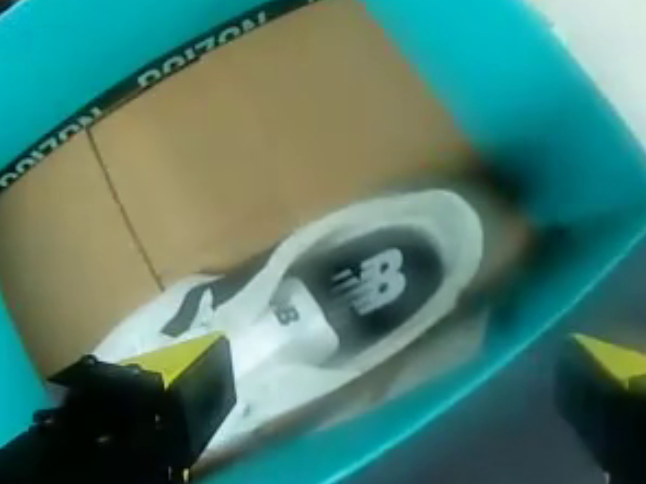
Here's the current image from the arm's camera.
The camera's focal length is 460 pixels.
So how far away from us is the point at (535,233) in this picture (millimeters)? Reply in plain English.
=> The camera sees the point at (535,233) at a depth of 317 mm.
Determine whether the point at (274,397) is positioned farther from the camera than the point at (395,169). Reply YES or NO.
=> NO
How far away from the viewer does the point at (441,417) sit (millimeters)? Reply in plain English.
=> The point at (441,417) has a depth from the camera of 315 mm.
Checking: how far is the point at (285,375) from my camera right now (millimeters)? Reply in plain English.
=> The estimated depth of the point at (285,375) from the camera is 229 mm.
